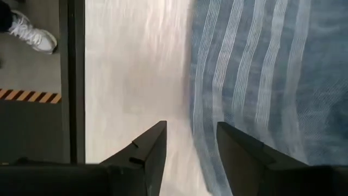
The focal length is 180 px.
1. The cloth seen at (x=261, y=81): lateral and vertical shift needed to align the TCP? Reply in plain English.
Getting the TCP in line with the cloth seen at (x=261, y=81) takes 5.7 cm right and 2.0 cm up.
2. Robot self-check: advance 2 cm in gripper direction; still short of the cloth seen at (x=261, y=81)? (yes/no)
Yes.
